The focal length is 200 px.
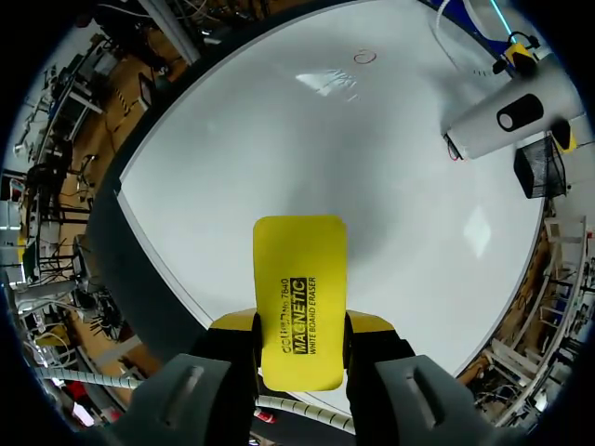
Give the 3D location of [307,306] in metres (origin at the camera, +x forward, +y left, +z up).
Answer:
(0.086, -0.002, -0.037)

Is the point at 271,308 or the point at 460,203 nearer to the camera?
the point at 271,308

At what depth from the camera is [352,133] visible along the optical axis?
0.179 meters

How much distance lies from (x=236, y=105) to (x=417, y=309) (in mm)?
306

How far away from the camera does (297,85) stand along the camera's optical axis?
7.20 inches

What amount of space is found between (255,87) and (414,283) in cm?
28.3

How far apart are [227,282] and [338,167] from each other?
0.157 metres

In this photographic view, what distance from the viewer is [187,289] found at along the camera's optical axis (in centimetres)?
18.5

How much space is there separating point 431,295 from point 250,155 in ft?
0.802

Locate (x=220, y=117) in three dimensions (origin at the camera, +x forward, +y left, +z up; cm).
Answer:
(18.6, 9.4, 12.7)

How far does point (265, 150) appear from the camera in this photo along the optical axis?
0.600 ft

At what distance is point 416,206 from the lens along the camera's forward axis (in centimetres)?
17.5

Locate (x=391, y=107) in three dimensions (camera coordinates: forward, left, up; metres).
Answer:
(0.177, -0.103, 0.138)

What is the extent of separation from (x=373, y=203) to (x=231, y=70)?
0.249m

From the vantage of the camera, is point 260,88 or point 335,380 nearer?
point 335,380

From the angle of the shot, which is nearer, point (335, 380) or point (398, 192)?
point (335, 380)

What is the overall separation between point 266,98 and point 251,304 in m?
0.222

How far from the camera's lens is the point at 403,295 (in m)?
0.174

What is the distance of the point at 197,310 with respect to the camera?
7.24 inches

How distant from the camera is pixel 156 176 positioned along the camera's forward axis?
0.623 feet

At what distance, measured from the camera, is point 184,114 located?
19.0cm
